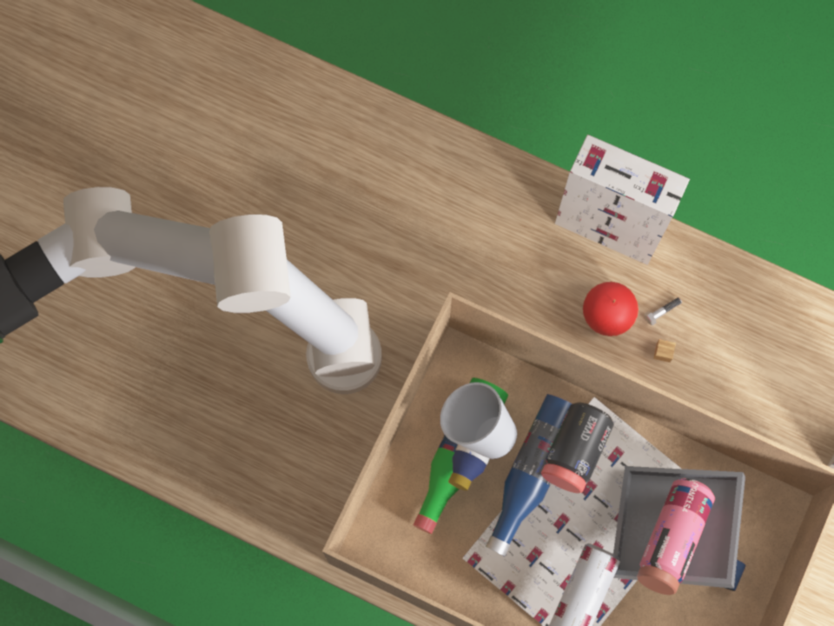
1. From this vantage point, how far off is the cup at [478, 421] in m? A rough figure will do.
2.1
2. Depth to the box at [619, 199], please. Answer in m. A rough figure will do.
2.1
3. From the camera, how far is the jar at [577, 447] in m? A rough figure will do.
2.1
